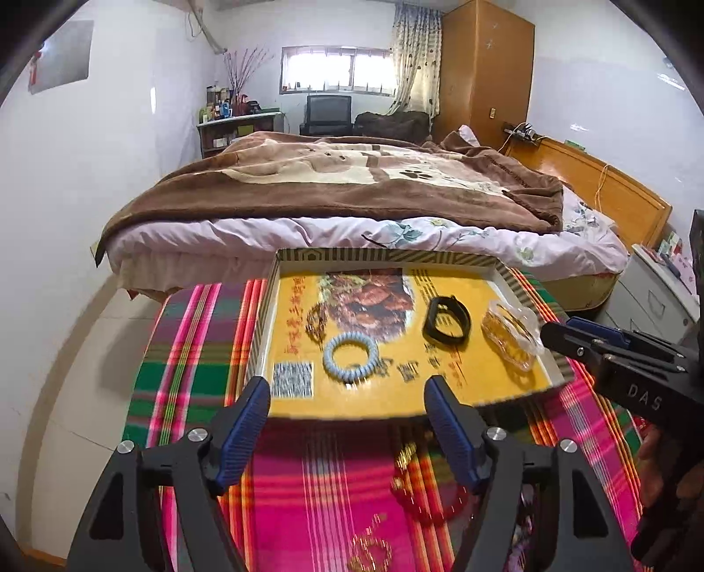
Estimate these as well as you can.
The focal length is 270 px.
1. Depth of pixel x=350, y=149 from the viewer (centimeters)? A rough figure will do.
Approximately 137 cm
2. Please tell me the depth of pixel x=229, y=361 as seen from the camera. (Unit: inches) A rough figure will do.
Approximately 10 in
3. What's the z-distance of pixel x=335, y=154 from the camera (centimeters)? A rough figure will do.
Approximately 104 cm
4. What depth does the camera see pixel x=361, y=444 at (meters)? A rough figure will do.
Approximately 0.20 m
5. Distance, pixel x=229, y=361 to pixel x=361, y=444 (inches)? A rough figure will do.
Approximately 6 in
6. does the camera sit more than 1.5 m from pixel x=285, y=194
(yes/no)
No
